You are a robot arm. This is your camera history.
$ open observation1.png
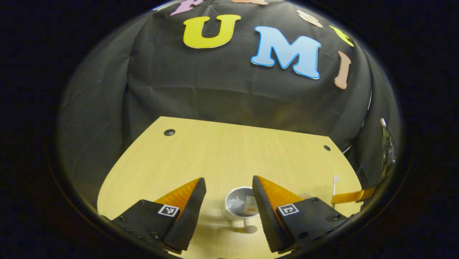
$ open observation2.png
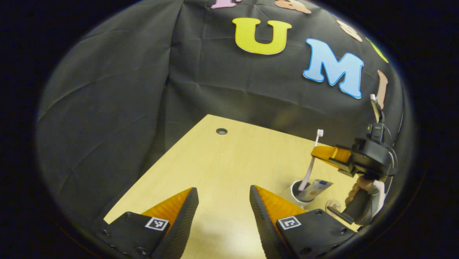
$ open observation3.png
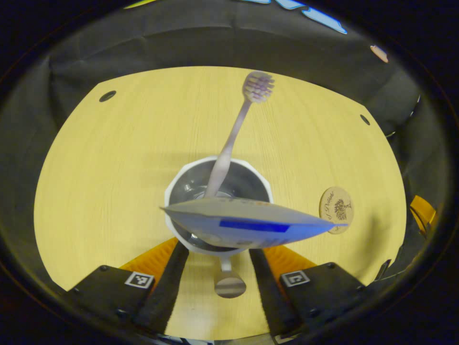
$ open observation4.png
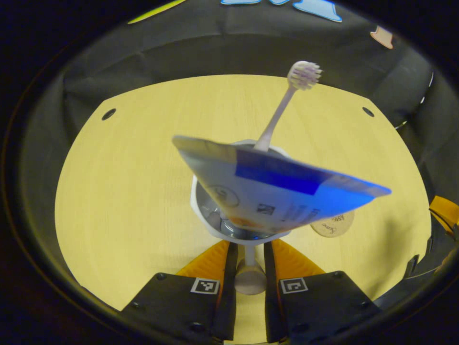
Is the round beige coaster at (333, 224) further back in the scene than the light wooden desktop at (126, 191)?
No
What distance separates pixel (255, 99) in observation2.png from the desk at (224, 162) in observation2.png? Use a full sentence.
The straight-line distance between pixel (255, 99) in observation2.png and the desk at (224, 162) in observation2.png is 487 mm.
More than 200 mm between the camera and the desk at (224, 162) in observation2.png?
Yes
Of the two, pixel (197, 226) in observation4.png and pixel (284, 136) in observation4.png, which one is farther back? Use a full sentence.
Between pixel (197, 226) in observation4.png and pixel (284, 136) in observation4.png, the object deeper in the scene is pixel (284, 136) in observation4.png.
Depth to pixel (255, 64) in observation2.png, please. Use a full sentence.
Looking through the camera, pixel (255, 64) in observation2.png is about 646 mm away.
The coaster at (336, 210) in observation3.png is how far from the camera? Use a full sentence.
From where the picture was taken, the coaster at (336, 210) in observation3.png is about 220 mm away.
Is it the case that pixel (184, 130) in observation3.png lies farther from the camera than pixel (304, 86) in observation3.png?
No
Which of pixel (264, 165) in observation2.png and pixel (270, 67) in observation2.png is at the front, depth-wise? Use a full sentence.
Between pixel (264, 165) in observation2.png and pixel (270, 67) in observation2.png, the one that comes first in depth is pixel (264, 165) in observation2.png.
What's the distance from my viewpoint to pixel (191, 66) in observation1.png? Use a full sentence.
The image puts pixel (191, 66) in observation1.png at a depth of 525 mm.
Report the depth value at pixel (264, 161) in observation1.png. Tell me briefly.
The scene depth at pixel (264, 161) in observation1.png is 403 mm.
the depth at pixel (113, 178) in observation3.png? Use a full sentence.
From the lens, pixel (113, 178) in observation3.png is about 197 mm away.
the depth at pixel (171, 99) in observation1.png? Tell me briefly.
The scene depth at pixel (171, 99) in observation1.png is 631 mm.
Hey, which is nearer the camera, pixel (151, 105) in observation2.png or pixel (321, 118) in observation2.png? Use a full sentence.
Weighing pixel (151, 105) in observation2.png against pixel (321, 118) in observation2.png for camera distance, the nearer is pixel (321, 118) in observation2.png.
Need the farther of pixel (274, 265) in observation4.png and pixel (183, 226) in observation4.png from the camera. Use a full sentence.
Between pixel (274, 265) in observation4.png and pixel (183, 226) in observation4.png, the object deeper in the scene is pixel (183, 226) in observation4.png.
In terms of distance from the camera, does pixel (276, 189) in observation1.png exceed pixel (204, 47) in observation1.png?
No
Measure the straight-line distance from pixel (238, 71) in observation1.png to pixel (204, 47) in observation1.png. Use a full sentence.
Between pixel (238, 71) in observation1.png and pixel (204, 47) in observation1.png, the distance is 258 mm.
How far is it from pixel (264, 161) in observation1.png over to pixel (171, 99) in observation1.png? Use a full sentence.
The Euclidean distance from pixel (264, 161) in observation1.png to pixel (171, 99) in observation1.png measures 653 mm.
